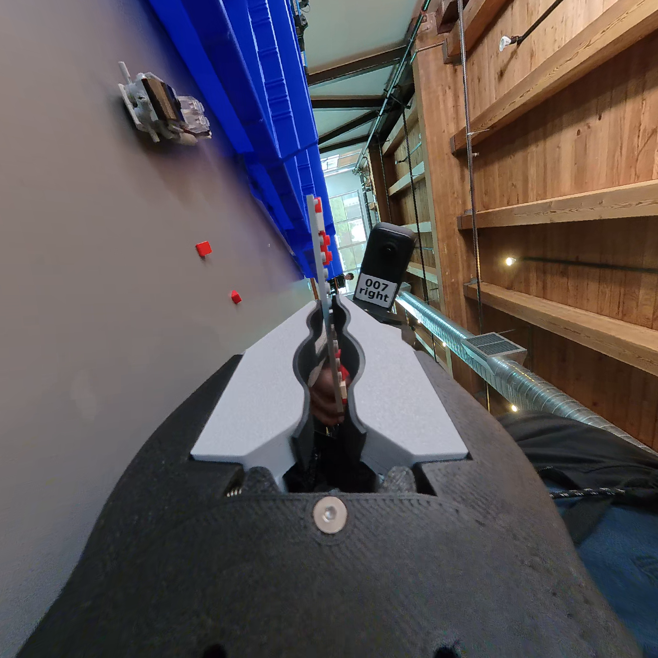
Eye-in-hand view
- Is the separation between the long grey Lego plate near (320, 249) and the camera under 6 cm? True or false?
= False
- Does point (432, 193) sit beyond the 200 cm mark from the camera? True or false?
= True
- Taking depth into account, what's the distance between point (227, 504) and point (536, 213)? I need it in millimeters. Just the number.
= 3979
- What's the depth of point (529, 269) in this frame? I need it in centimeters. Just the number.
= 366.5
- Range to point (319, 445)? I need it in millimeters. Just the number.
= 317
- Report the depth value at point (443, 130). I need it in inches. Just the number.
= 172.4
